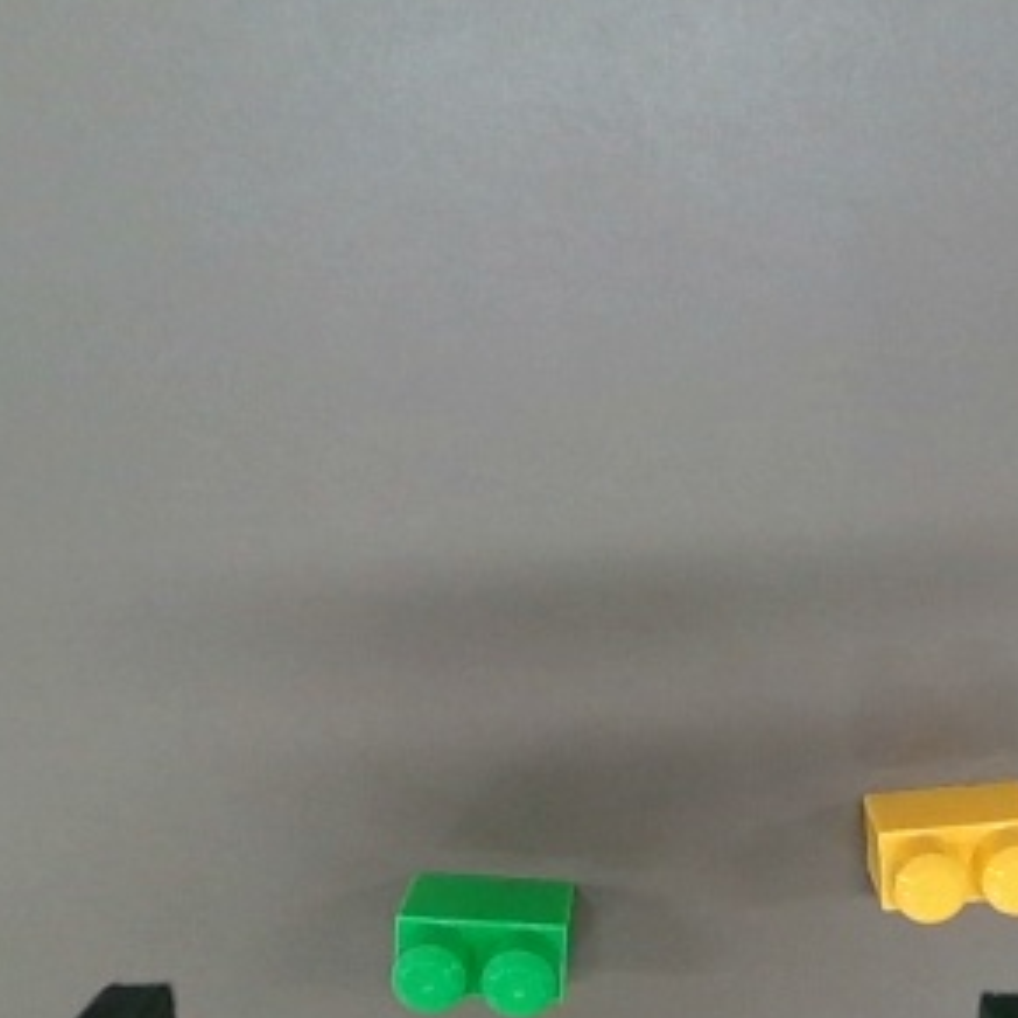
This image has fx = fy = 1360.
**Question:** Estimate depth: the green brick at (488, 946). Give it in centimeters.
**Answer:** 48.9

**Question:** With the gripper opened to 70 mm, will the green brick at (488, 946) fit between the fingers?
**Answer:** Yes.

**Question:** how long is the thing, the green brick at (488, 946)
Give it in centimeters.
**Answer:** 6.5

